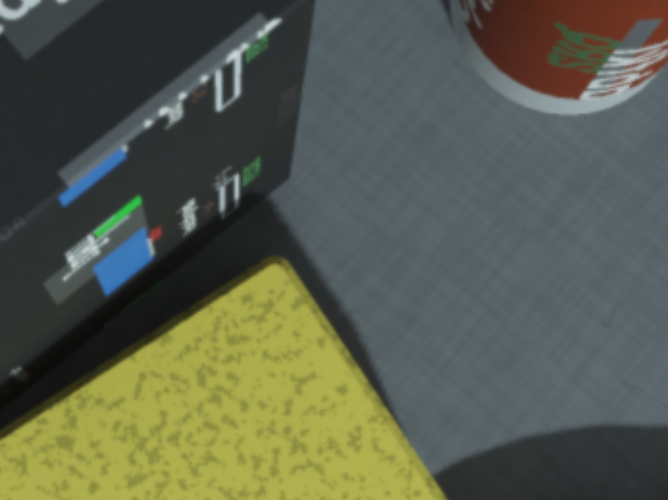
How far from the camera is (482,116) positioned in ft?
1.48

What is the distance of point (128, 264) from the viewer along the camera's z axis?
1.275 ft

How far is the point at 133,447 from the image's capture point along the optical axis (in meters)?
0.40

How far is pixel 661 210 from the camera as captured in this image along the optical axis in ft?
1.48

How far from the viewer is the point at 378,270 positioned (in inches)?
17.49

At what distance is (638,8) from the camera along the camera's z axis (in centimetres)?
36.6

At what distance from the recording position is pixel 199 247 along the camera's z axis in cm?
43.7
